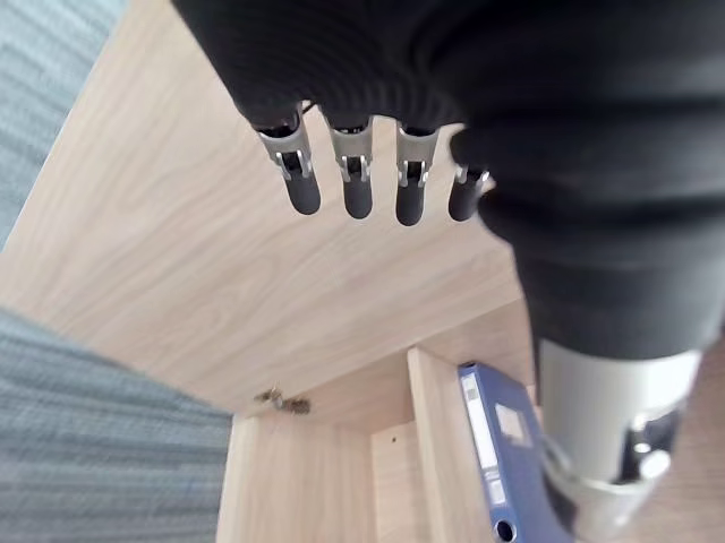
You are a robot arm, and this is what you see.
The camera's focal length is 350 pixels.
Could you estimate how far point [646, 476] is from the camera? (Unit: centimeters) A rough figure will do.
Maybe 8 centimeters.
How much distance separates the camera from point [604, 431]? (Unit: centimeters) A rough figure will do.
Its depth is about 7 centimeters.
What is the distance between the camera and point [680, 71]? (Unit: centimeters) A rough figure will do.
Estimated at 4 centimeters.
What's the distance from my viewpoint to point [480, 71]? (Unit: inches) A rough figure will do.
2 inches from the camera.
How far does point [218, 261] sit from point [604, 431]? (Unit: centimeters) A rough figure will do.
They're about 42 centimeters apart.
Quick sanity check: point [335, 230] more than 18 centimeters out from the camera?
yes
